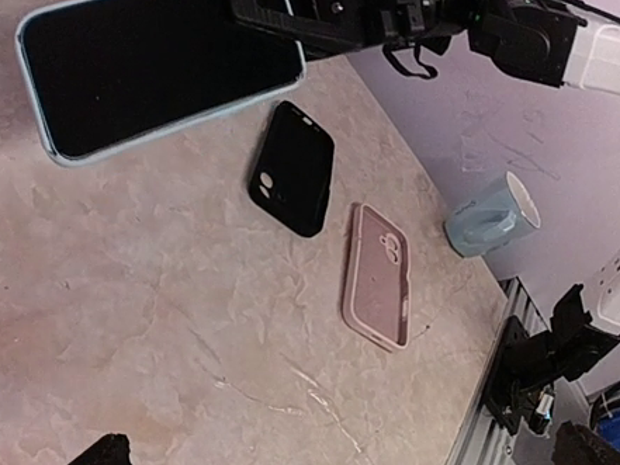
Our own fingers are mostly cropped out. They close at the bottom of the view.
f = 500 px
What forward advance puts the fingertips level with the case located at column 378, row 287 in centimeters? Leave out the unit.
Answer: 33.3
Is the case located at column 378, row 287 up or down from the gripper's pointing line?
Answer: down
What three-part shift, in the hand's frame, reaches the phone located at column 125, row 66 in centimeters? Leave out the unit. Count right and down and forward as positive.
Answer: -9.8, -5.9, 15.5
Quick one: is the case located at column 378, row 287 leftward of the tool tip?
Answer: No.
